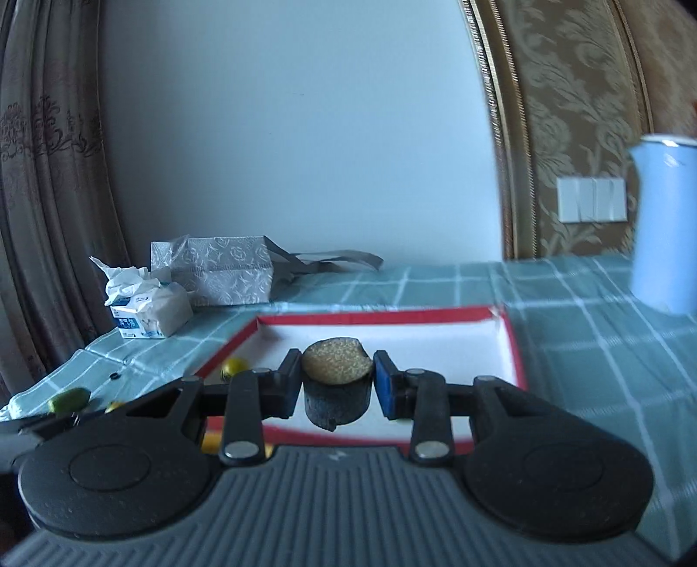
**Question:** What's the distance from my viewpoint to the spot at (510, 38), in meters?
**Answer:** 0.442

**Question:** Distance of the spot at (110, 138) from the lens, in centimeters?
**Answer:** 94.8

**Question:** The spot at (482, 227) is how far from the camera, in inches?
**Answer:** 26.7

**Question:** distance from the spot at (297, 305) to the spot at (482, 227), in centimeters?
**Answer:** 45.0

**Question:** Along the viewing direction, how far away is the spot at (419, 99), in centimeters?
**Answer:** 62.5

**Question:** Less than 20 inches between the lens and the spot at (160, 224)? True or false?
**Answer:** false

